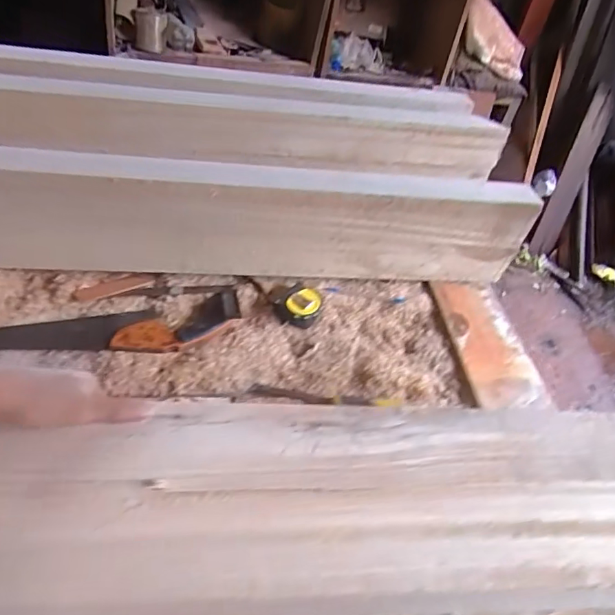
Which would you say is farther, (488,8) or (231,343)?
(488,8)

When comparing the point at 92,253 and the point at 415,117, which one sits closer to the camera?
the point at 92,253

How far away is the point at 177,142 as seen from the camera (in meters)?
0.895

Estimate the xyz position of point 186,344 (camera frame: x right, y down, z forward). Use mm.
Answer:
(-178, 55, 707)

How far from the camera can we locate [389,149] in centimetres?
98.5

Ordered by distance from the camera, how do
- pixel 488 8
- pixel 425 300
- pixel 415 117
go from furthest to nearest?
pixel 488 8 → pixel 415 117 → pixel 425 300

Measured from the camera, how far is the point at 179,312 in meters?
0.762

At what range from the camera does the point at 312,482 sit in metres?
0.438

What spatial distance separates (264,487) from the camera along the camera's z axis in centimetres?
42.8

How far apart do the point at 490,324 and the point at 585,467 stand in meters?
0.355

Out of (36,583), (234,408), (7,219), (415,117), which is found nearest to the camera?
(36,583)

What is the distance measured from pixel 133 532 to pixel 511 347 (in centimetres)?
62.9

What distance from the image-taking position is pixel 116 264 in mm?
753

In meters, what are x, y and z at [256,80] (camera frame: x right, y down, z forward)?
(-0.105, -0.465, 0.991)

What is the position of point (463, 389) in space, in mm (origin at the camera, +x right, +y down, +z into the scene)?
(232, 123, 726)

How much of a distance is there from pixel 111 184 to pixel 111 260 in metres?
0.138

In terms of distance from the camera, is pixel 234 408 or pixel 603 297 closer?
pixel 234 408

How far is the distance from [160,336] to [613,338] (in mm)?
2268

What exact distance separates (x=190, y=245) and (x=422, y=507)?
495mm

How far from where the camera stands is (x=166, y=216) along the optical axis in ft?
2.256

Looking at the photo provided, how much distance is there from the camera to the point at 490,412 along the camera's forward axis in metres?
0.519

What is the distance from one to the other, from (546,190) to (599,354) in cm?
84.4

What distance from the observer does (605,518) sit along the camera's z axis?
1.508ft
